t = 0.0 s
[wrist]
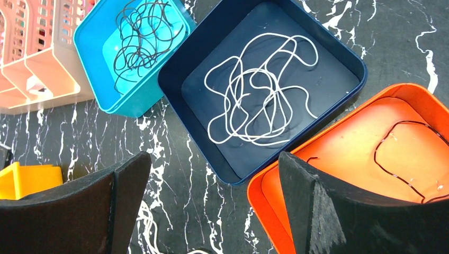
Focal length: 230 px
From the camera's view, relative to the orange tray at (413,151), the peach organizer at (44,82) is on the left.
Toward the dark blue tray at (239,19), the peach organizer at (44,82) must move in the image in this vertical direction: up.
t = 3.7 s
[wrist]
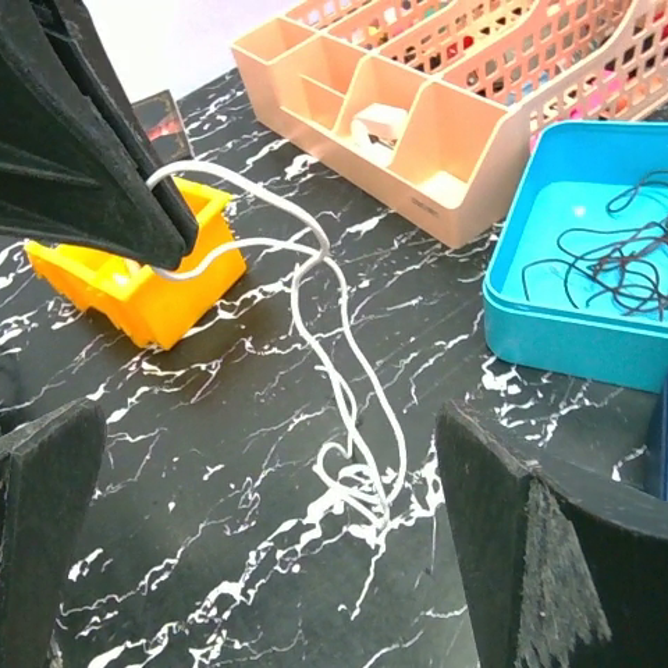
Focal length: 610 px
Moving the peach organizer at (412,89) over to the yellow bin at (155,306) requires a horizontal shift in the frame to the left.
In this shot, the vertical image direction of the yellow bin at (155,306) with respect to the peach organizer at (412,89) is down.
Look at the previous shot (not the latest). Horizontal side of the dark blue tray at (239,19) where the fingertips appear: left
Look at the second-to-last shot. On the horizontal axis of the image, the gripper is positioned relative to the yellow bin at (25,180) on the right.
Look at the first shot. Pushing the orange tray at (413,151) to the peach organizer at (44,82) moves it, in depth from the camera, farther
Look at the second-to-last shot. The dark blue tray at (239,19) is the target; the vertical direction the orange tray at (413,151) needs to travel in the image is up.
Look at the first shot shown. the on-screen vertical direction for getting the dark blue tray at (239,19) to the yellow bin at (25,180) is down
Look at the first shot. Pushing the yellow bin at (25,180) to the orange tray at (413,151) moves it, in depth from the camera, closer
